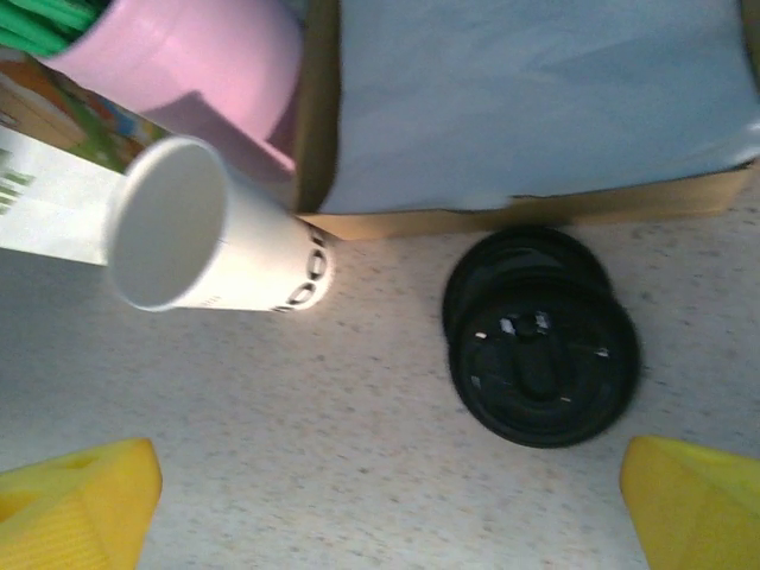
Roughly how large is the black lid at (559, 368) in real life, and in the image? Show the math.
Physical span ≈ 8.1 cm
Edges: (466, 315), (626, 406)
Span in the image = √((626 − 466)² + (406 − 315)²) = 184 px
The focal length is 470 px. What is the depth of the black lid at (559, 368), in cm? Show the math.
Distance = focal length × physical span ÷ span in the image = 470 × 8.1 ÷ 184 = 20.7 cm
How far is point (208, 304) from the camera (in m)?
0.235
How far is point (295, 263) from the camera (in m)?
0.268
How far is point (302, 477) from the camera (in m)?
0.294
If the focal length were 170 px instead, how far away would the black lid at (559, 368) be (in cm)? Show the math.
Distance = focal length × physical span ÷ span in the image = 170 × 8.1 ÷ 184 = 7.5 cm
